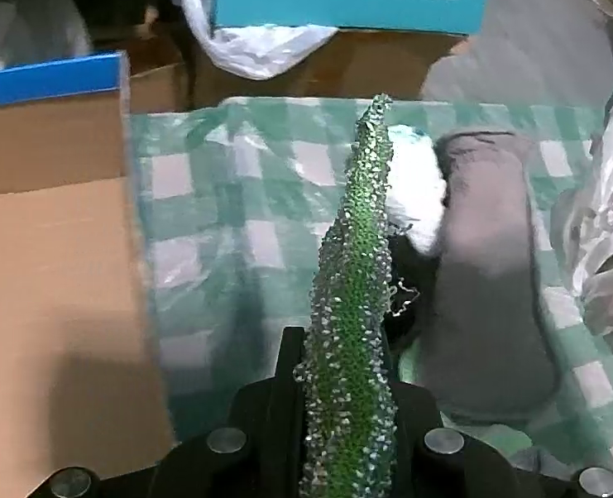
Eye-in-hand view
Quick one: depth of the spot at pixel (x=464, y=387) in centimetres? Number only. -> 28
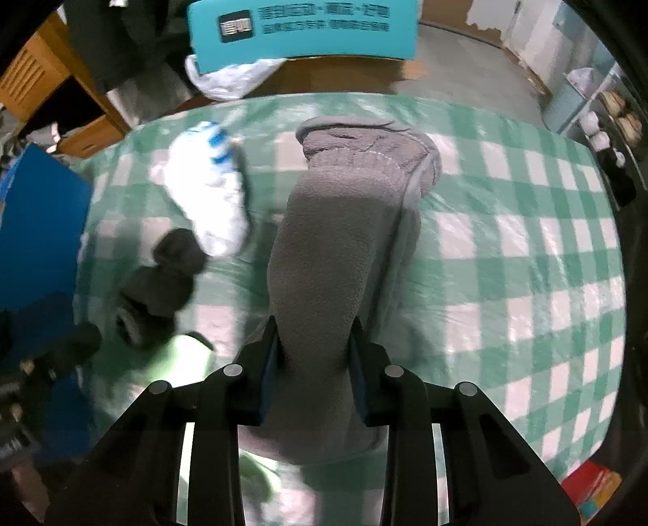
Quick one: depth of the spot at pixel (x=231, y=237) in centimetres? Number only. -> 15
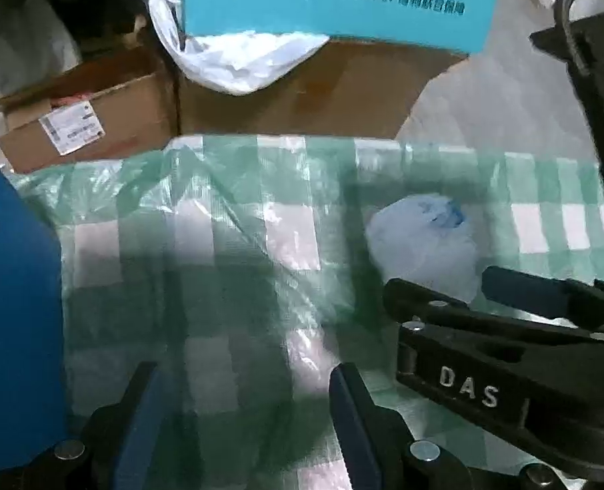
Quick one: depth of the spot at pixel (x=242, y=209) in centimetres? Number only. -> 21
